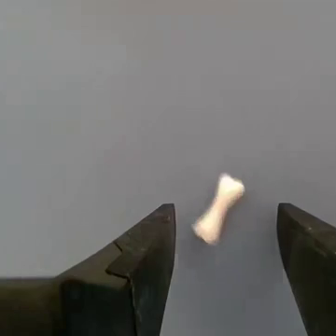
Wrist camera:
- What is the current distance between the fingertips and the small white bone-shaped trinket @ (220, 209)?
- 1.0 centimetres
